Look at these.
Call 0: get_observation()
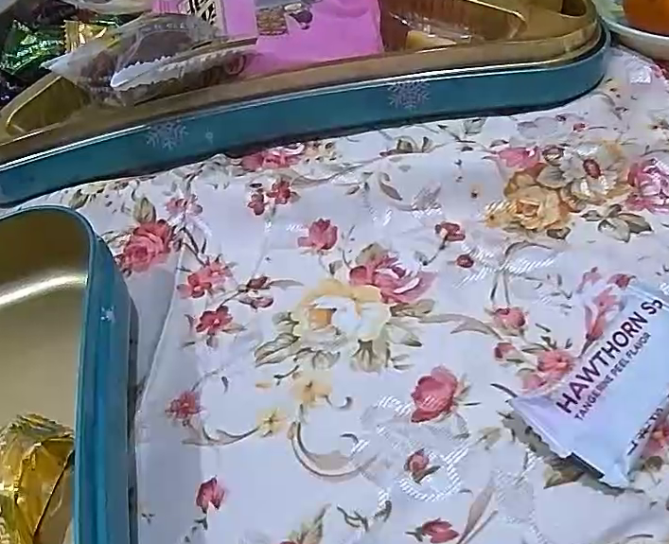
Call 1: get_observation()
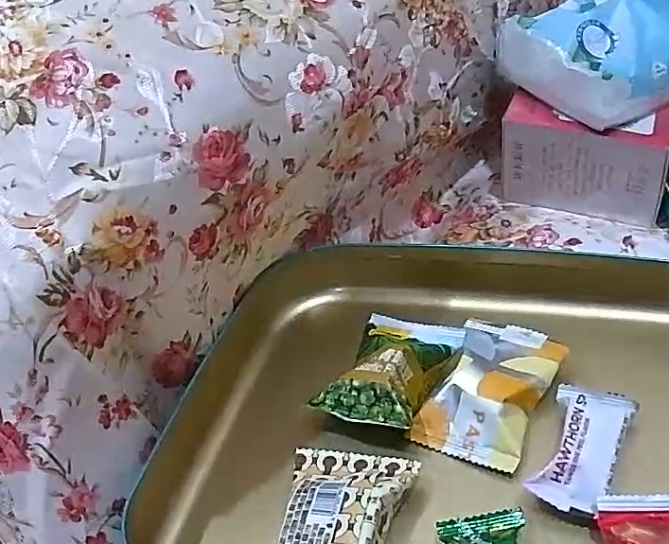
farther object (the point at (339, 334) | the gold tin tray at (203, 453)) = the point at (339, 334)
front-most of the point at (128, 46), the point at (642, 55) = the point at (128, 46)
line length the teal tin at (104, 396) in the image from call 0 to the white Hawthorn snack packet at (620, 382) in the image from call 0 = 13.6 centimeters
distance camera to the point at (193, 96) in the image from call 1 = 28.0 centimeters
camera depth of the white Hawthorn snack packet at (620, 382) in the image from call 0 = 16.8 centimeters
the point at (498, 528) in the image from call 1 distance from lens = 24.2 centimeters
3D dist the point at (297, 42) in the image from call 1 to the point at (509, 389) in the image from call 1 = 18.3 centimeters
